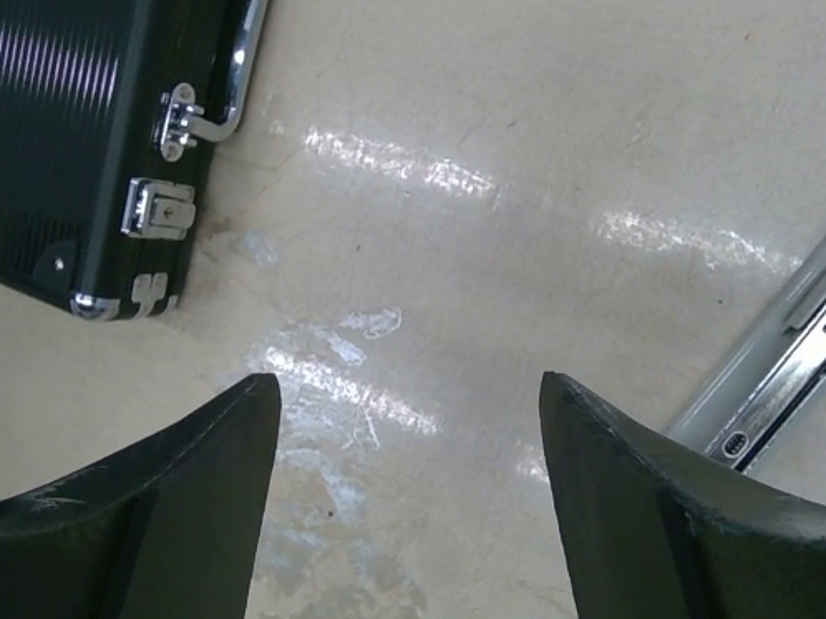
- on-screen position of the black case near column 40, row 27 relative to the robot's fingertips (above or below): above
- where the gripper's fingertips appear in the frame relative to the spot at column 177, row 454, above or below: above
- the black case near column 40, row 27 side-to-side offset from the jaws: 0.173 metres to the left
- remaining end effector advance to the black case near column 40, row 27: 0.211 metres
